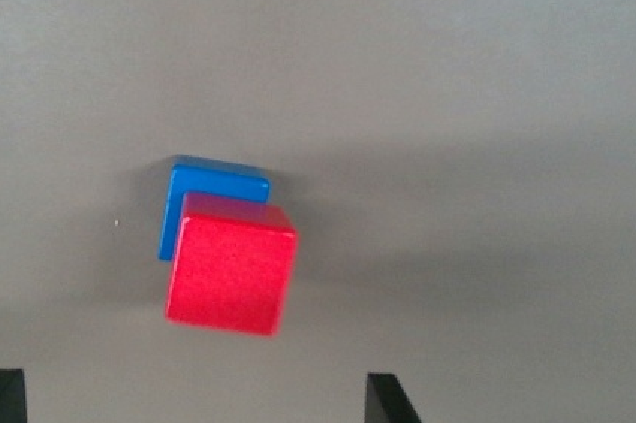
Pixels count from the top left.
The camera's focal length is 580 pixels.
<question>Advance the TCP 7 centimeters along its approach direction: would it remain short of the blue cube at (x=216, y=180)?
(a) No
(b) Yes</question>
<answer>(b) Yes</answer>
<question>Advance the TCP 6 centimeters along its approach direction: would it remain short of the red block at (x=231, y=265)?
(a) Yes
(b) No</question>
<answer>(a) Yes</answer>
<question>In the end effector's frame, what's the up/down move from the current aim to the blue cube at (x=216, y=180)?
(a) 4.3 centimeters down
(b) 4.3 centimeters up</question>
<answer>(b) 4.3 centimeters up</answer>
